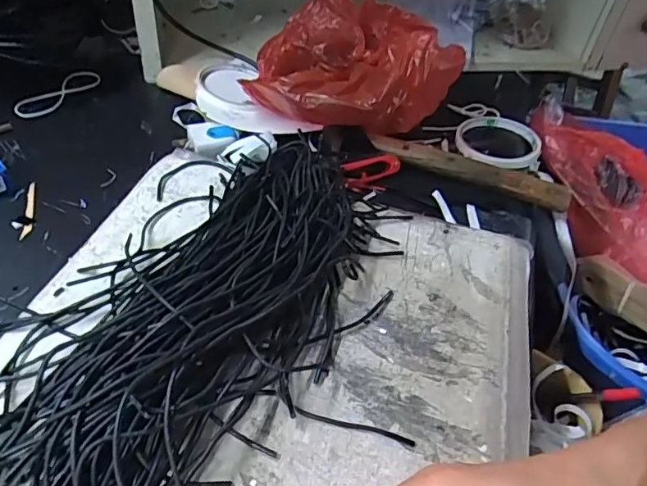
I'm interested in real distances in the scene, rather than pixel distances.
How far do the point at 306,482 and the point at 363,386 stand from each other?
6.6cm

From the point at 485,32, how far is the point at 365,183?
36.0 centimetres

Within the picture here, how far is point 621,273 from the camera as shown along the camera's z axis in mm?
644

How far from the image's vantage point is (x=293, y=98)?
48.0 centimetres

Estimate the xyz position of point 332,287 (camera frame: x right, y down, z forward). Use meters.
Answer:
(0.006, 0.030, 0.365)

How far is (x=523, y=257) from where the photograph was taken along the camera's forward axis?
0.419 meters

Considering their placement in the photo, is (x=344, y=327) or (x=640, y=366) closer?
(x=344, y=327)

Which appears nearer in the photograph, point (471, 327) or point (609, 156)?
point (471, 327)

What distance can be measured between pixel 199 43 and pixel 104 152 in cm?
20.1

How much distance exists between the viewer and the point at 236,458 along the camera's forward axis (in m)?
0.280

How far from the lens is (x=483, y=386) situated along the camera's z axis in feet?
1.066

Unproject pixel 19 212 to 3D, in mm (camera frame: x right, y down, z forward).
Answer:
(-249, -25, 434)

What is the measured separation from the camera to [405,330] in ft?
1.143

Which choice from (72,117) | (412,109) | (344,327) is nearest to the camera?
(344,327)

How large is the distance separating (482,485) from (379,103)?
339mm

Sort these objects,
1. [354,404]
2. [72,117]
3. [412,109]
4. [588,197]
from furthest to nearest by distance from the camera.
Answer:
1. [588,197]
2. [72,117]
3. [412,109]
4. [354,404]

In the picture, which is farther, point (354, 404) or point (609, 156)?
point (609, 156)

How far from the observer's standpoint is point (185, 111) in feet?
1.863

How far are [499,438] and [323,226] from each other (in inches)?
6.77

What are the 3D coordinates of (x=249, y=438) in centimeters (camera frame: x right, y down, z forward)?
(-4.0, 10.6, 28.8)

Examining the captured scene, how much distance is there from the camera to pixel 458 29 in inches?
27.51

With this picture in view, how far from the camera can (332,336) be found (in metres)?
0.337

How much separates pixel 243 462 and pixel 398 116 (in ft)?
1.095
